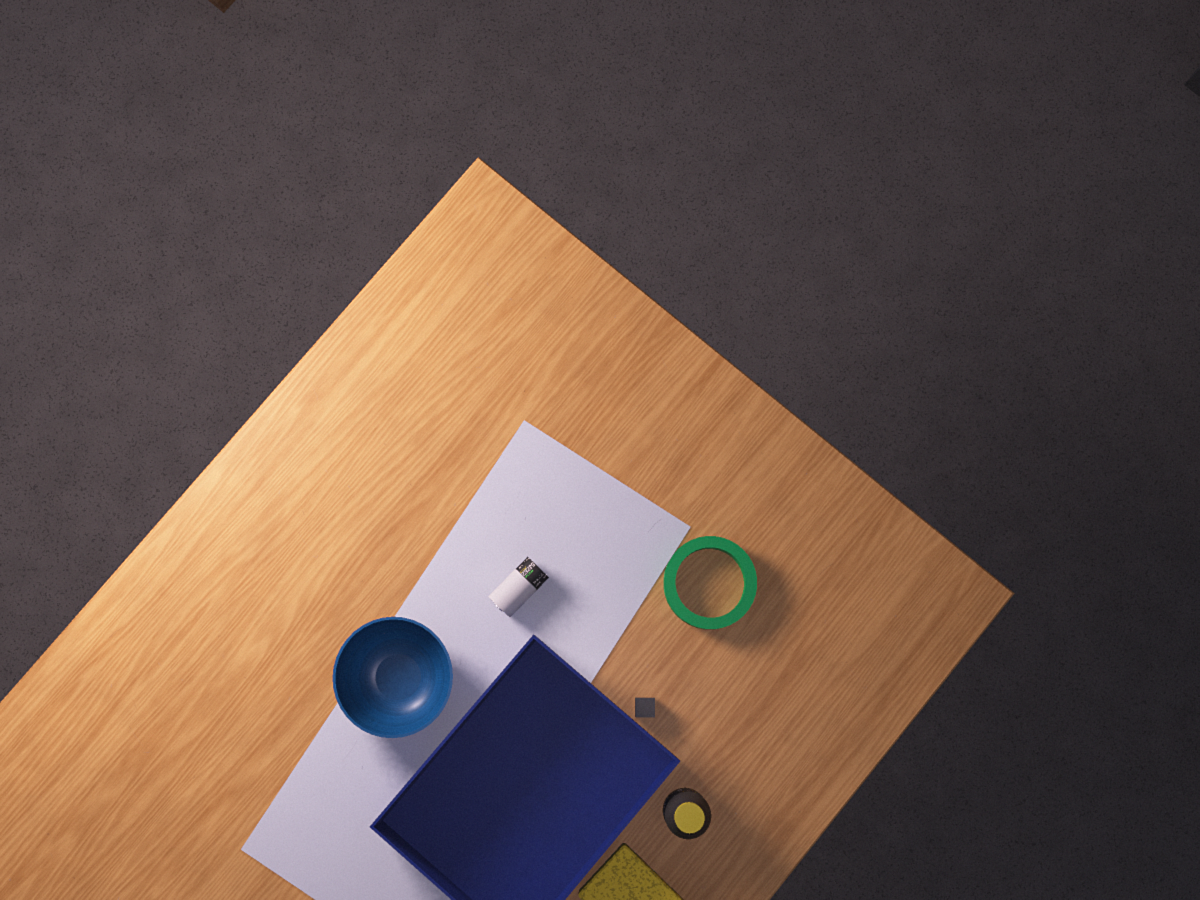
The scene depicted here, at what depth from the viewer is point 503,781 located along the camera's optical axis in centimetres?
175.3

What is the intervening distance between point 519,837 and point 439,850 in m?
0.087

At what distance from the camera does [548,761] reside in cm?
175.6

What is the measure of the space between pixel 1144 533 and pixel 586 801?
1.381 m

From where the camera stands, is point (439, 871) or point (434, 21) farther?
point (434, 21)

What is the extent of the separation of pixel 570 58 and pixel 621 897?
163.2cm

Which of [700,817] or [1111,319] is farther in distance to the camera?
[1111,319]

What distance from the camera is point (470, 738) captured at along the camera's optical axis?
175.9cm

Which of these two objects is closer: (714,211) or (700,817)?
(700,817)

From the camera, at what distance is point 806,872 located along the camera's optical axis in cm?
266.6

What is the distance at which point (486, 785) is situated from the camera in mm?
1752

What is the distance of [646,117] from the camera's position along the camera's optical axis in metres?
2.843

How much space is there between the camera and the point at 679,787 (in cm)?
175.6

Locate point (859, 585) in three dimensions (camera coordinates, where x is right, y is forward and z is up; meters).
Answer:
(0.284, 1.786, -0.148)

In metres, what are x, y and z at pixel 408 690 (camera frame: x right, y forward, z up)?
(-0.207, 1.765, -0.261)

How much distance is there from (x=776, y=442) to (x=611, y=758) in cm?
39.0

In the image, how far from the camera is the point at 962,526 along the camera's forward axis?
9.003ft
